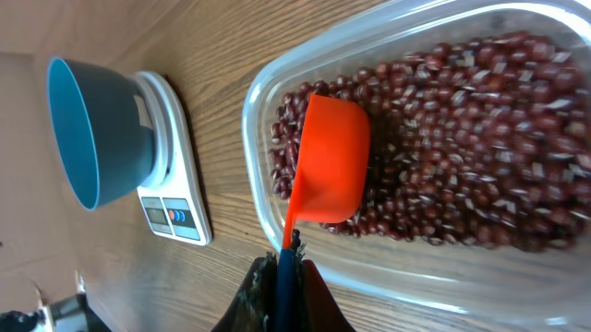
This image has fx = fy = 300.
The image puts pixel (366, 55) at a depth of 13.7 cm.
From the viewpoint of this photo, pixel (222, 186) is 33.2 cm away.
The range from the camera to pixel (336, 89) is 16.4 cm.
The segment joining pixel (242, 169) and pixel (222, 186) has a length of 4.6 cm.
